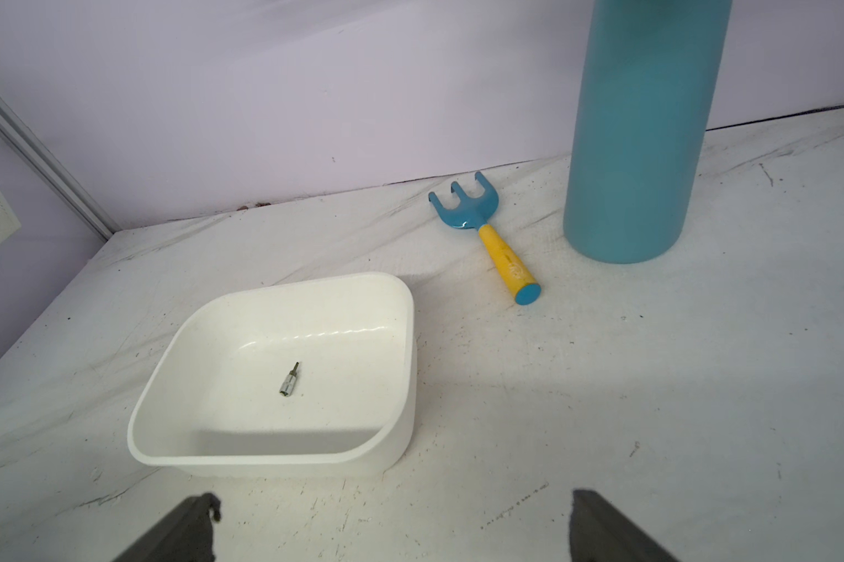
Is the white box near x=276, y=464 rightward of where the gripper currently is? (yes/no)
No.

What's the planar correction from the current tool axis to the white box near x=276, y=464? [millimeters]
Left 76 millimeters, down 114 millimeters.

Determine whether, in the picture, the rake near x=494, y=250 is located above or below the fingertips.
Above.

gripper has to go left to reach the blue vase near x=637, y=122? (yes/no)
No.

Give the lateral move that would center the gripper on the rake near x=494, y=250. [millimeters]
Right 106 millimeters.

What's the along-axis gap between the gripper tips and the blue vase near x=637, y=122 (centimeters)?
~22.6 centimeters.

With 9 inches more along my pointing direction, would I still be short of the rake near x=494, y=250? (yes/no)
Yes.

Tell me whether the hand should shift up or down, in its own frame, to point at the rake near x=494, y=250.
Down.

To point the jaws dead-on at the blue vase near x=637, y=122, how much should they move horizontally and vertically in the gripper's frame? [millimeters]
Right 175 millimeters, up 77 millimeters.

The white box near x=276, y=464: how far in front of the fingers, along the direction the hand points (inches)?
~4.5 inches.

